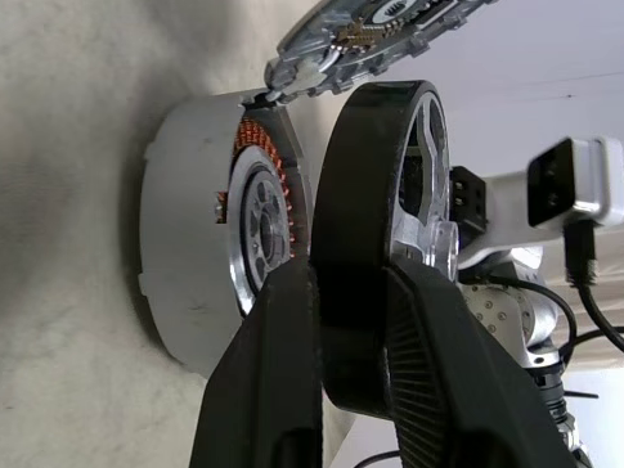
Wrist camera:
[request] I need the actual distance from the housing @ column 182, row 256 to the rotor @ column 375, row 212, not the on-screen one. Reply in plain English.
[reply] Straight-line distance, the housing @ column 182, row 256 to the rotor @ column 375, row 212: 6.9 cm.
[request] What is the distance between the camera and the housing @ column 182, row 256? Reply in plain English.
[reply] The range from the camera to the housing @ column 182, row 256 is 14.5 cm.
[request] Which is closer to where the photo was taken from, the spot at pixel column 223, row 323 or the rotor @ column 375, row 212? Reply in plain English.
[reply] Comparing the spot at pixel column 223, row 323 and the rotor @ column 375, row 212, the smaller distance from the camera belongs to the rotor @ column 375, row 212.
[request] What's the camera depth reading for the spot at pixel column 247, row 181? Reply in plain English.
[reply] In this image, the depth of the spot at pixel column 247, row 181 is roughly 16.7 cm.
